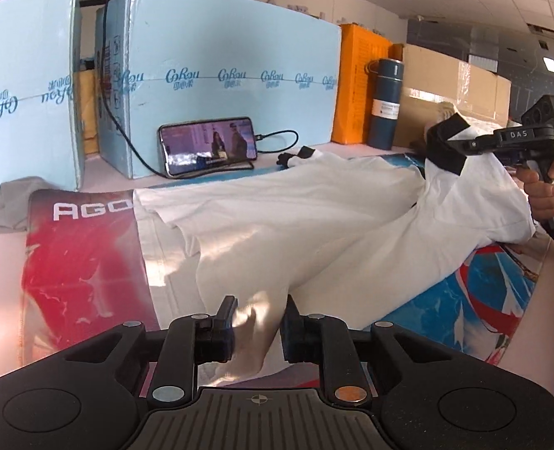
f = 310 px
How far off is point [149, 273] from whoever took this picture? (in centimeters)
21.9
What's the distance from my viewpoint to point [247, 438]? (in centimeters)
4.7
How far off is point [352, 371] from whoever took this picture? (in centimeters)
6.7
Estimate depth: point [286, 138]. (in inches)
23.3
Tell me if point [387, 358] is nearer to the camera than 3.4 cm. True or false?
False.
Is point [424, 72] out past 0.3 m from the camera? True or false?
True.
